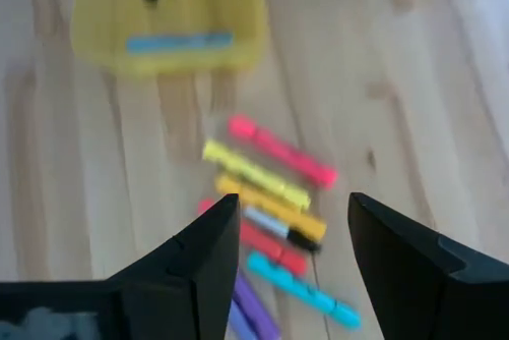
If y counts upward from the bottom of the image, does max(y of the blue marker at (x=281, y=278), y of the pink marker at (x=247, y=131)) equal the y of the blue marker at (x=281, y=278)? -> no
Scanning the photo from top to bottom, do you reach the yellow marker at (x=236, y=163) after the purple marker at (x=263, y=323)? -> no
